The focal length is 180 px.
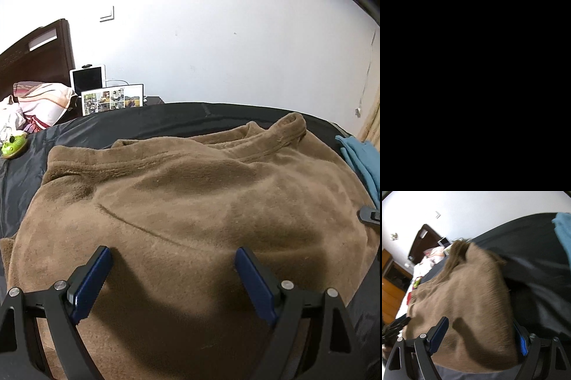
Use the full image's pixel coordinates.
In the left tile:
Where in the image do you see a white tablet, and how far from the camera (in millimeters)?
(89,78), 637 millimeters

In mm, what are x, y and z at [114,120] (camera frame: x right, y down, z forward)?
(-148, -142, 323)

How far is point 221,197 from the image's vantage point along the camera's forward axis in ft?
0.513

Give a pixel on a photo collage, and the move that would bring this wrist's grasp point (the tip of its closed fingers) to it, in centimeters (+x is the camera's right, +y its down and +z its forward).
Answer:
(112, 99), offset (-30.2, -43.1, 52.1)

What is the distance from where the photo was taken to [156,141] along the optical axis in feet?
0.621

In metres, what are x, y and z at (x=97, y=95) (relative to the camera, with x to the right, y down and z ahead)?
(-0.381, -0.412, 0.629)

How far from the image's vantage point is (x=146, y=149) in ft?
0.604

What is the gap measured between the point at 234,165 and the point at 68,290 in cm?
17.0

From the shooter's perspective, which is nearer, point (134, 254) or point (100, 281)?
point (100, 281)

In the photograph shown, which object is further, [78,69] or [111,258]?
[78,69]

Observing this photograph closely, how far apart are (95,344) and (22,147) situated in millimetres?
385

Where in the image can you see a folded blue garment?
[366,166]

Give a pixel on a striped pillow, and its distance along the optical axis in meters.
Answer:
(44, 102), 0.633 meters

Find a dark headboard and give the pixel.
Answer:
(21, 59)

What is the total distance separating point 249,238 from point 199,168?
0.079 m

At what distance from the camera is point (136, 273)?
10.8cm

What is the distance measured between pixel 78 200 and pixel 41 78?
3.940 feet

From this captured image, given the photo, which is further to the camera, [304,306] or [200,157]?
[200,157]

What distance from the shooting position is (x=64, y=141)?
0.897 ft

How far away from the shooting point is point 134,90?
0.641 meters

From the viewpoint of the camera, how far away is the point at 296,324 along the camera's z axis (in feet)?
0.149

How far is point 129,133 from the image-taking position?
0.293 meters
